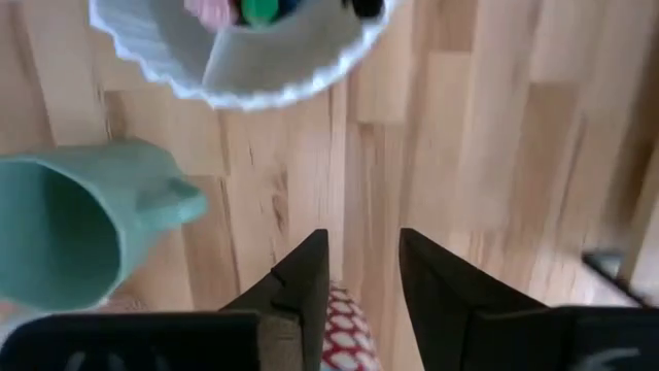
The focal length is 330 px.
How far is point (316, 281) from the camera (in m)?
0.071
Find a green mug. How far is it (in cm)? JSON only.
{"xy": [60, 243], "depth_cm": 21.5}
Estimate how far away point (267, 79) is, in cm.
12.9
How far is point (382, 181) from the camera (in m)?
0.263
